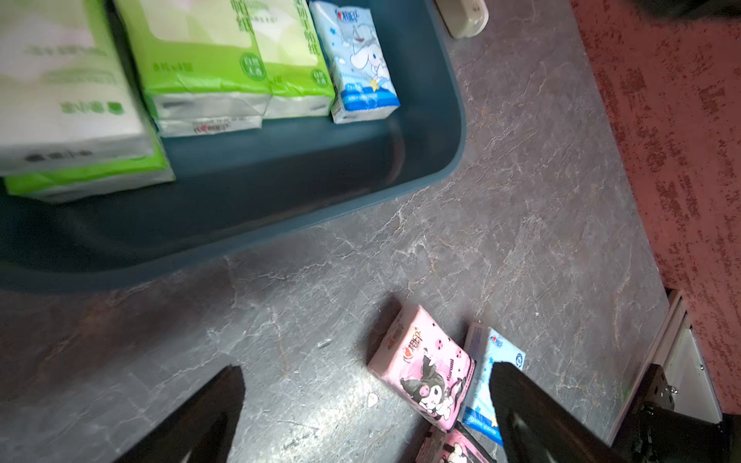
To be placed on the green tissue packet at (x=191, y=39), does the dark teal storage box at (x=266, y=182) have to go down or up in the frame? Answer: up
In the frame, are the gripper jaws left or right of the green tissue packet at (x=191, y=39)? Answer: right
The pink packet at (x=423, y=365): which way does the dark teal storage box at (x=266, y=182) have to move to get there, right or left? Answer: right
